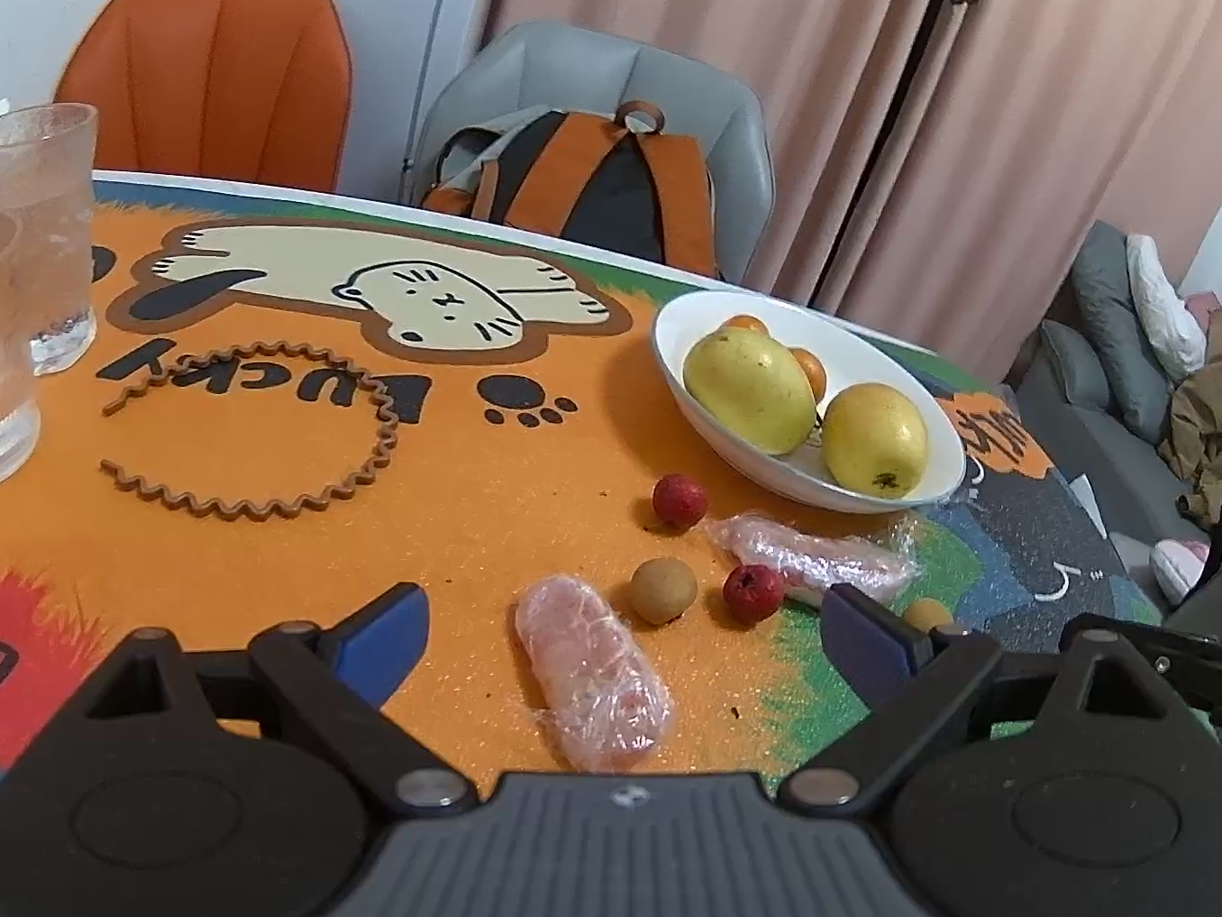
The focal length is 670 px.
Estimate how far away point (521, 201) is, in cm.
73.0
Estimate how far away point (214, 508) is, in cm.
23.4
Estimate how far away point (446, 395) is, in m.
0.340
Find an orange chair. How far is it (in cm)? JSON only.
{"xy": [212, 83], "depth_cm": 78.5}
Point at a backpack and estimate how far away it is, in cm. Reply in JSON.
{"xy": [597, 183], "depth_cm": 76.5}
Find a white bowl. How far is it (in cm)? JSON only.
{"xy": [852, 355], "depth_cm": 46.0}
